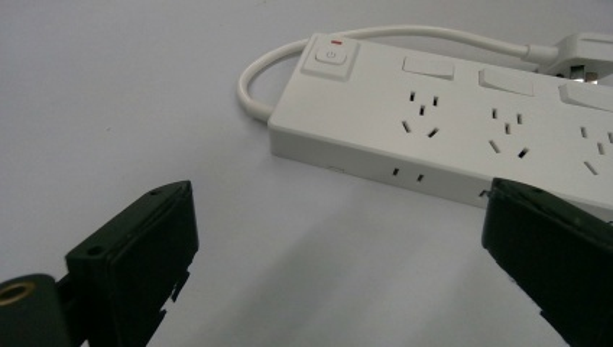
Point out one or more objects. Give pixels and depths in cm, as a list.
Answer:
- table (129, 94): 21.0 cm

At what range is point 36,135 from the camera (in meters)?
0.192

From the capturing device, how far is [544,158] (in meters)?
0.153

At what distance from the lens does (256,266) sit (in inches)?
5.86

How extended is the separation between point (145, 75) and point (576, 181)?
10.27 inches

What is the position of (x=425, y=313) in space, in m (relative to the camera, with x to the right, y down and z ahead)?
(0.052, 0.061, 0.138)

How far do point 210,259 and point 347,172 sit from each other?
8.4 centimetres

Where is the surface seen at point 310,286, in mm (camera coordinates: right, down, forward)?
(2, 52, 144)

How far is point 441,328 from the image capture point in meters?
0.134

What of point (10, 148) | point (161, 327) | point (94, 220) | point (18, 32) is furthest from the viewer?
point (18, 32)

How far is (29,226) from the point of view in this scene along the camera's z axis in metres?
0.160

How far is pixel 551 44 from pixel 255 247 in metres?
0.266

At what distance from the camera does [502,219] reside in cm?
8.3

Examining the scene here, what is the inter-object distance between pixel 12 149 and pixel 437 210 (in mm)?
248

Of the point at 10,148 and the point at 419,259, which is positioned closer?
the point at 419,259

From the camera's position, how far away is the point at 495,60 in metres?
0.229

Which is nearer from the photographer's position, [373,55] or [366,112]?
[366,112]

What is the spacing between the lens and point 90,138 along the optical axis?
0.624 ft
